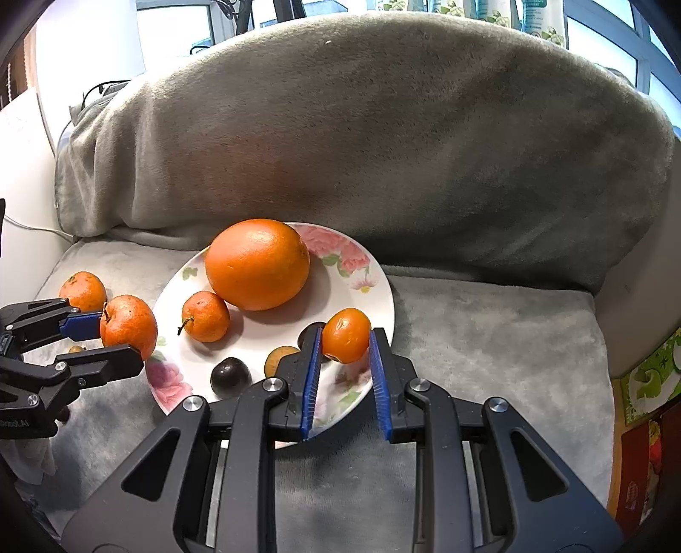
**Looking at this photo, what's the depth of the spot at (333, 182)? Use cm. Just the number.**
17.8

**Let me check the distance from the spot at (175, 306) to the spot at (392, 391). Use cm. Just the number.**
18.2

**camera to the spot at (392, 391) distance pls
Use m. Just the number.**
0.078

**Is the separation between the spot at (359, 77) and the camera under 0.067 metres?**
No.

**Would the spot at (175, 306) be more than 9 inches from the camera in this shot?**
No.

